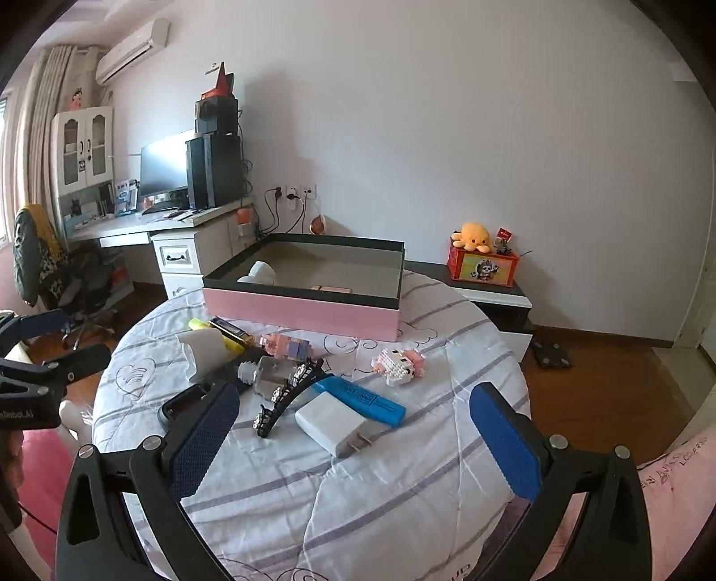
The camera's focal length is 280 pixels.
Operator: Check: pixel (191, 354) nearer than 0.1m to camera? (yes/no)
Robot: no
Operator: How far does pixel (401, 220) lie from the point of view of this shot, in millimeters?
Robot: 1349mm
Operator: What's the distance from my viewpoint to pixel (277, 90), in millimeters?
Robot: 1088mm
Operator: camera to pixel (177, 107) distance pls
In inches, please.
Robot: 45.7in
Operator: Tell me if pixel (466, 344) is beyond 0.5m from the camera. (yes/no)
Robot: no
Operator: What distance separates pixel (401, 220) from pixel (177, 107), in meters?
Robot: 1.630m
